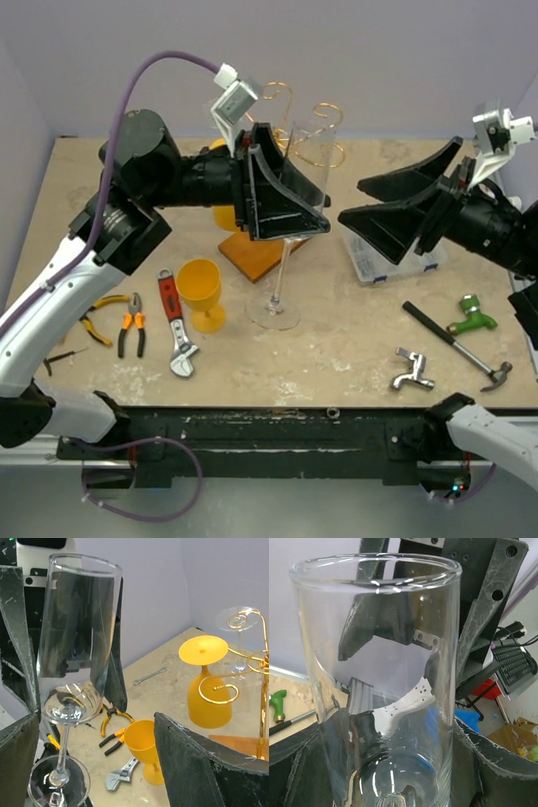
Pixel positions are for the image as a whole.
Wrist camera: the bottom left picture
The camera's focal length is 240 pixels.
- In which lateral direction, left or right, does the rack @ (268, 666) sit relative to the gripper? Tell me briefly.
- To line up with the rack @ (268, 666), the gripper must shift right.
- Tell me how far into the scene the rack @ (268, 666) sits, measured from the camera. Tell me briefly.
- The distance between the lens and the rack @ (268, 666) is 0.362 m.
